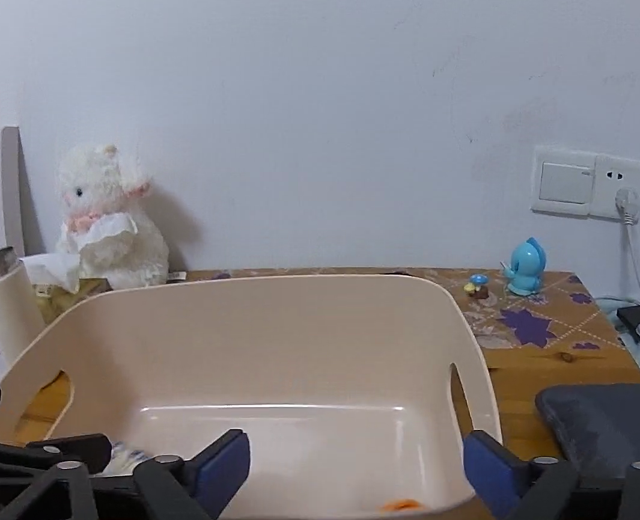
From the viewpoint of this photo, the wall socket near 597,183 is 52.8cm away.
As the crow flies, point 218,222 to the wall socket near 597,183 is 53.9cm.
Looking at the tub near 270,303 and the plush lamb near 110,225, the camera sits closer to the tub.
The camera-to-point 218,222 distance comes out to 64.6cm.
